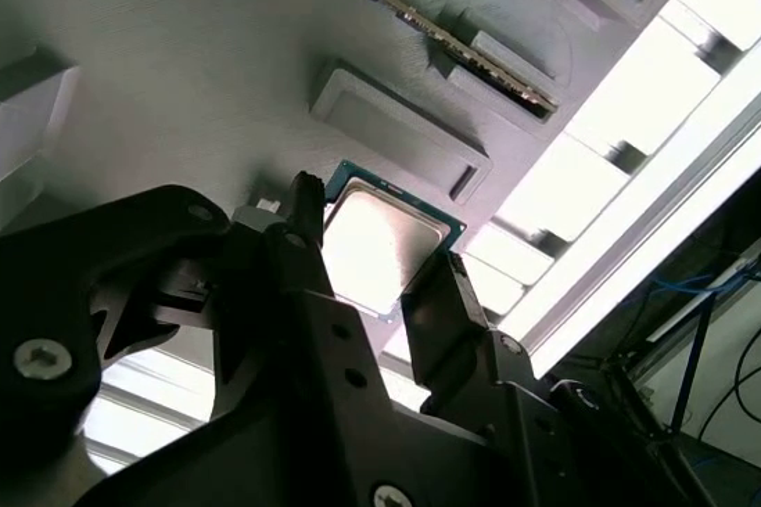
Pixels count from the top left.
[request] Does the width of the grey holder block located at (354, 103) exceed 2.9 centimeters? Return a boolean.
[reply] false
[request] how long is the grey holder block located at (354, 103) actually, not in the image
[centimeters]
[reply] 6 centimeters end to end.
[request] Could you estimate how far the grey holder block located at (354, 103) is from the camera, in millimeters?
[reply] The depth is 162 millimeters.
